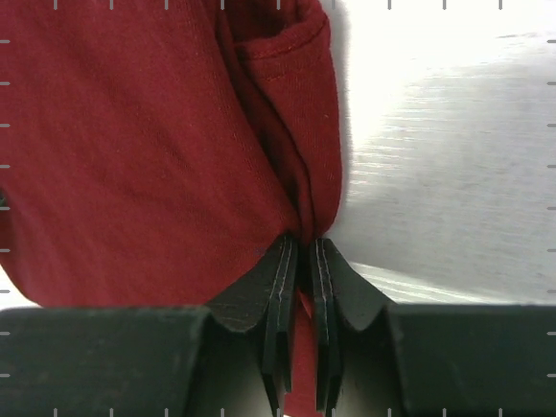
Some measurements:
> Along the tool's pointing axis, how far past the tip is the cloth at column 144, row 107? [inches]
1.3in
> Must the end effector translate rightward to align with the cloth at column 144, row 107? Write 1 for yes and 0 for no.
0
